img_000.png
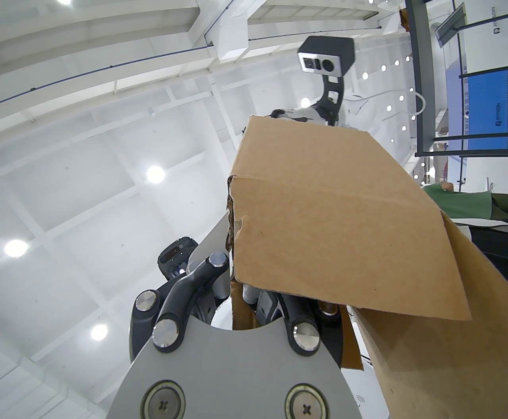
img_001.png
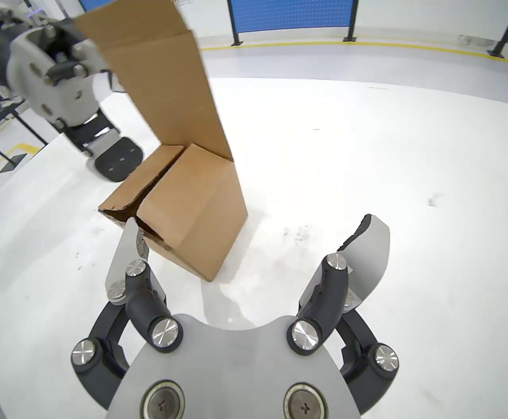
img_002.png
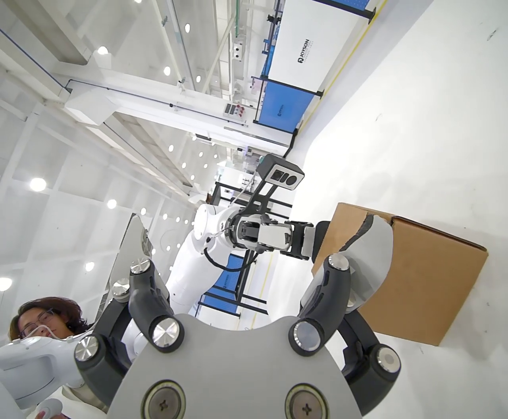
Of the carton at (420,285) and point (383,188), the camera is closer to the carton at (420,285).
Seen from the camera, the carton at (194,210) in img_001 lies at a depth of 0.13 meters.
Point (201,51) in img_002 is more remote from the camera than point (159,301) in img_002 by 4.45 meters.
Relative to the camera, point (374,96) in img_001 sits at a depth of 0.28 meters.
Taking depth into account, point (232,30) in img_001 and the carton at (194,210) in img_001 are 3.36 meters apart.
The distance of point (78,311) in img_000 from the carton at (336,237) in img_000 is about 4.16 meters.
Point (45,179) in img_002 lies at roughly 2.66 meters from the camera.
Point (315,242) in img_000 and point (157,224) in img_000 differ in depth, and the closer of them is point (315,242) in img_000.
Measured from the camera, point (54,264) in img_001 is 0.22 meters away.
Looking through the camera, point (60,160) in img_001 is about 0.34 meters away.
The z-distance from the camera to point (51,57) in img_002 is 2.37 meters.
